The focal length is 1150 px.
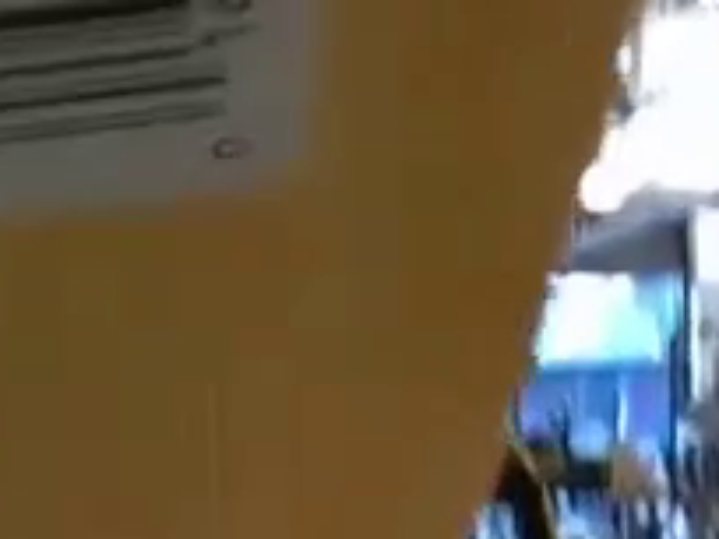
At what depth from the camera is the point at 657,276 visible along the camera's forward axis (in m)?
5.144

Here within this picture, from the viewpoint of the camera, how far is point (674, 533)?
497.5 centimetres

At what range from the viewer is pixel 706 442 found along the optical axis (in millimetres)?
4992

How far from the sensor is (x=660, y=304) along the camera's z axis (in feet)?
16.799

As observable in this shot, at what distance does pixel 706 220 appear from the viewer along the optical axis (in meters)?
5.125

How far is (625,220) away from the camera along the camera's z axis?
521.3 centimetres

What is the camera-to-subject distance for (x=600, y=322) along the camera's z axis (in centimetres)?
518.1

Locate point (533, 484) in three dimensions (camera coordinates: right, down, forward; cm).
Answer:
(21.5, 27.4, 148.0)

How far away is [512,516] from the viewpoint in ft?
4.951

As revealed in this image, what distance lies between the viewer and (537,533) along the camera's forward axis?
1.500 meters

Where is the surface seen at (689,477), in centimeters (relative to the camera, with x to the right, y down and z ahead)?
(135.2, 88.3, 499.7)
